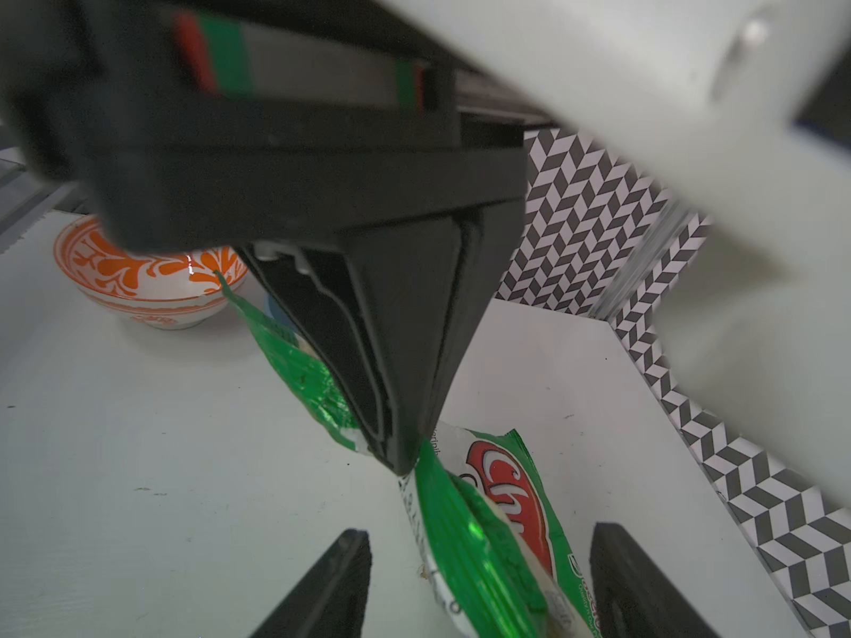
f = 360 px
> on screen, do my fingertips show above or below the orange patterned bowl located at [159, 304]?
below
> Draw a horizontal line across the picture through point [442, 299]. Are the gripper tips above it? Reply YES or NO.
NO
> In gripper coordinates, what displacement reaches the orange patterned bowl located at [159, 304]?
left by 0.242 metres, down by 0.023 metres, forward by 0.200 metres
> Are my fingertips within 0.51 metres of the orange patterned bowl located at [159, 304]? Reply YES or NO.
YES
